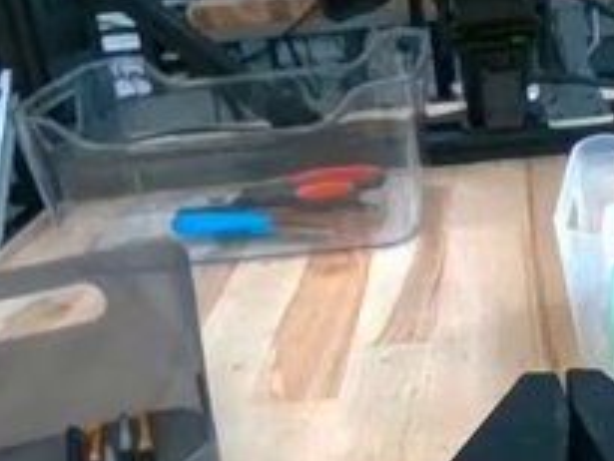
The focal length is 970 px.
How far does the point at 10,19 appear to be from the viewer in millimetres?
764

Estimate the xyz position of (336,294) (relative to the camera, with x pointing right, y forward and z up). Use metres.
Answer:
(0.019, 0.568, -0.037)

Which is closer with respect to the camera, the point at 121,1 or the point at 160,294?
the point at 160,294

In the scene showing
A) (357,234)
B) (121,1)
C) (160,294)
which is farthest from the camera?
(121,1)

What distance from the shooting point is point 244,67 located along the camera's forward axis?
75.4cm

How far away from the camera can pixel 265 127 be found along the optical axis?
0.620 metres

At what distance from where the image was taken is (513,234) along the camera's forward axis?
60.1 cm

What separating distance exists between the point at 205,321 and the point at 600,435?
49.1 centimetres

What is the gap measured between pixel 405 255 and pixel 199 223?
13.5 centimetres

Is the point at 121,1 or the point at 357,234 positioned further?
the point at 121,1

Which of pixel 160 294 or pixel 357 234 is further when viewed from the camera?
pixel 357 234

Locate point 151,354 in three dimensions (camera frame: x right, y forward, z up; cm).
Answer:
(-6.8, 46.0, -5.7)

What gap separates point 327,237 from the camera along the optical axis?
63.1 centimetres

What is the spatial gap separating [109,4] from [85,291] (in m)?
0.344

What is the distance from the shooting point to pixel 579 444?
3.31 inches

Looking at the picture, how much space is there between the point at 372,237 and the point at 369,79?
0.109 meters

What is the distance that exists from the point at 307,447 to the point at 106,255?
125mm

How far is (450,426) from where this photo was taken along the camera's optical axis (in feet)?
1.373

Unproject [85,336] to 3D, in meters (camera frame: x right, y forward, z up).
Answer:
(-0.096, 0.458, -0.048)

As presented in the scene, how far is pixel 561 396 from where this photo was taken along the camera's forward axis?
9.3cm

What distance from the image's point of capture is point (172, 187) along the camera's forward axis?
63.5 cm

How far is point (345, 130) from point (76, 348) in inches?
8.66

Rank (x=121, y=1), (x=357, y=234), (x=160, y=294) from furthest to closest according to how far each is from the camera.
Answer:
(x=121, y=1) → (x=357, y=234) → (x=160, y=294)
